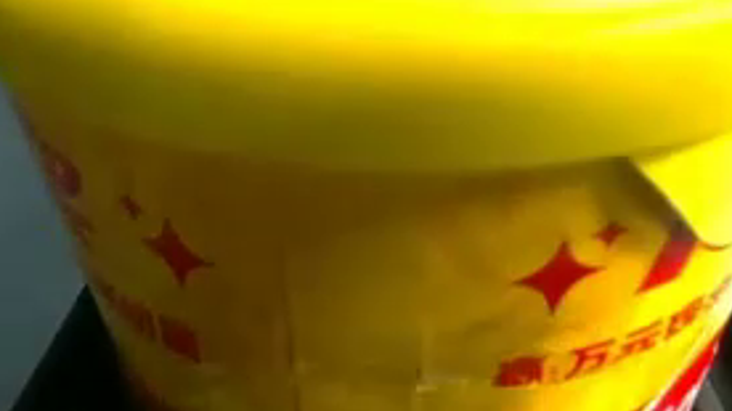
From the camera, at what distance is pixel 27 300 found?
29.7cm

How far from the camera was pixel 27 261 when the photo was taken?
31.1cm

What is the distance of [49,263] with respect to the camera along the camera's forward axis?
1.017ft

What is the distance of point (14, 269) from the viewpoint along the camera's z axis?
30.8cm
